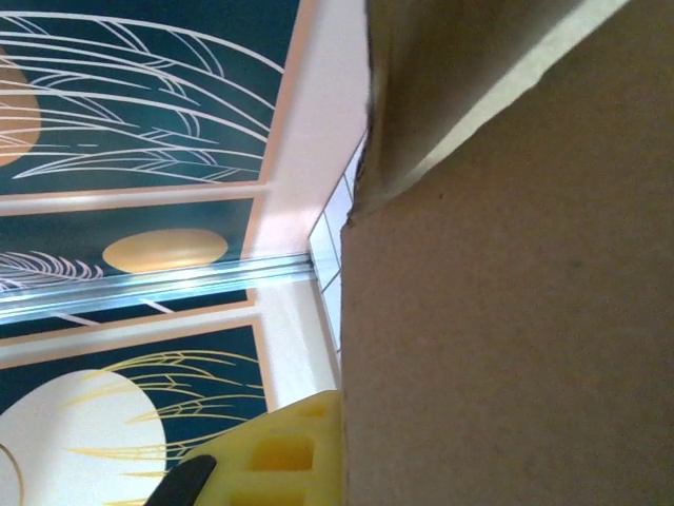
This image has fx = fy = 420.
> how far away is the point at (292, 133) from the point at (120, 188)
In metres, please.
~0.201 metres
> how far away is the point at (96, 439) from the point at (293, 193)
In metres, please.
~0.467 metres
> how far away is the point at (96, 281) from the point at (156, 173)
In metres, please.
~0.310 metres
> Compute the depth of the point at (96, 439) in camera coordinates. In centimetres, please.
Roughly 61.2 centimetres.
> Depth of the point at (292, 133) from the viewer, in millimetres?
444 millimetres.
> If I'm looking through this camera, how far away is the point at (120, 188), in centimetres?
The point at (120, 188) sits about 45.9 centimetres away.
